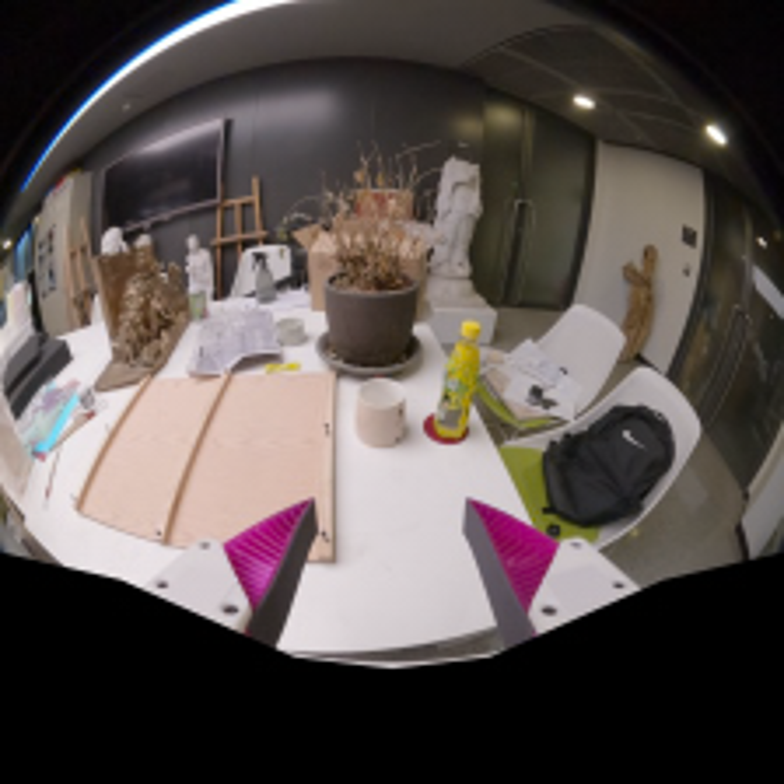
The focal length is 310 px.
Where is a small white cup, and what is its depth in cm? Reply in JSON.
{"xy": [372, 432], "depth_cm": 53.4}
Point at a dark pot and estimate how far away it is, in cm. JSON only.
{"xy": [365, 327], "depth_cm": 66.3}
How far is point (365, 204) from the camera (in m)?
0.640
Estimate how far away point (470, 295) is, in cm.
246.0
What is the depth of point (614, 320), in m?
2.968
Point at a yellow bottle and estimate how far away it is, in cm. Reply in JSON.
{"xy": [449, 421], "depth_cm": 54.9}
